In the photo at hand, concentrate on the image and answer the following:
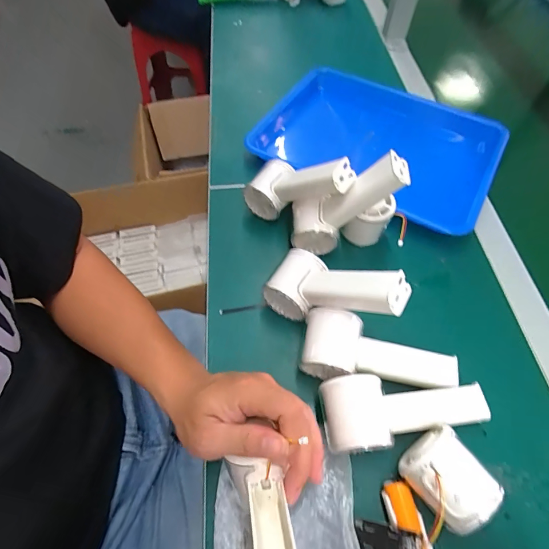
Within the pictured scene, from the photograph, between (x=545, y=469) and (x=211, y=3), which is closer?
(x=545, y=469)

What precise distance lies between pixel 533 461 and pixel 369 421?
0.171m

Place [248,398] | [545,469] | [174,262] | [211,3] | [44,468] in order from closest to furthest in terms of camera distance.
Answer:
[248,398]
[44,468]
[545,469]
[211,3]
[174,262]

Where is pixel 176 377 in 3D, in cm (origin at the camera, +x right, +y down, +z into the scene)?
(-8.7, 9.2, 31.4)

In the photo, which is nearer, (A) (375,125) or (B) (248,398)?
(B) (248,398)

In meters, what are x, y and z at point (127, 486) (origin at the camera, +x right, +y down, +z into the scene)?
(-0.180, 0.259, 0.427)

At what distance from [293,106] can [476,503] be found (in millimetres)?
701

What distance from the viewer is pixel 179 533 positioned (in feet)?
1.408

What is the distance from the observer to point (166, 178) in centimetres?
91.7

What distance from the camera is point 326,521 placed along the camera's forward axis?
0.292 m

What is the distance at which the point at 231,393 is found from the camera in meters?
0.266

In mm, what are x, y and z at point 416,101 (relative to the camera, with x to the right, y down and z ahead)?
(226, -275, 558)

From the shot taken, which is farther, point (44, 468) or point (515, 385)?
point (515, 385)

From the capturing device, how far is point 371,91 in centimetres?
58.7

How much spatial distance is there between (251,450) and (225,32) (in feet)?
2.997

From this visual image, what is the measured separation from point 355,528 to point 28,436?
275mm

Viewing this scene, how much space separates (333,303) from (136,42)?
66.98 inches

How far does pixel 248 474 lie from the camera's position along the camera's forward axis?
26.2cm

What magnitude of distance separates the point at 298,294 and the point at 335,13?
0.731 metres

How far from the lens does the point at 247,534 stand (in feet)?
0.963

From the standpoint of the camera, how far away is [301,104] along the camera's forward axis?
70.9 centimetres

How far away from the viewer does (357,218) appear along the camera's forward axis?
1.311 feet

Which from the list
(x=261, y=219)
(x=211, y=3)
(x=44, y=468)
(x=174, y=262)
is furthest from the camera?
(x=174, y=262)
